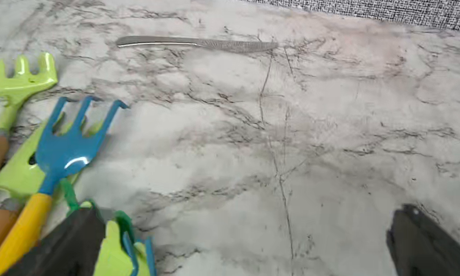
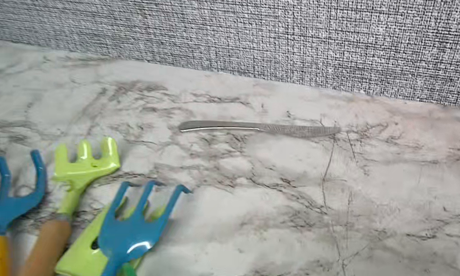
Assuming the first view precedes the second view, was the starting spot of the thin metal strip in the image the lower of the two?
no
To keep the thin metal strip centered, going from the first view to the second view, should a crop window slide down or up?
down
